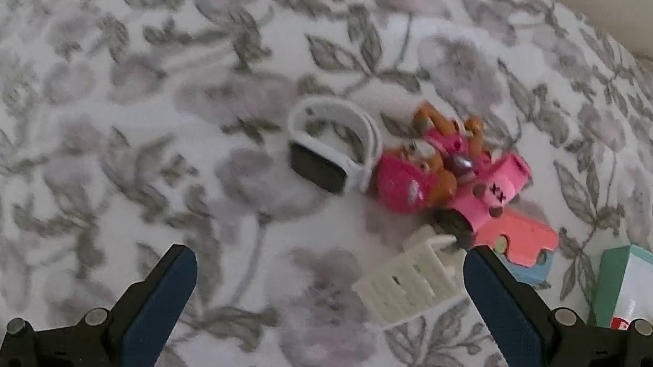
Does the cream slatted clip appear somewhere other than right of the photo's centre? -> no
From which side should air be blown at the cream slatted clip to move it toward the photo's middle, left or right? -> right
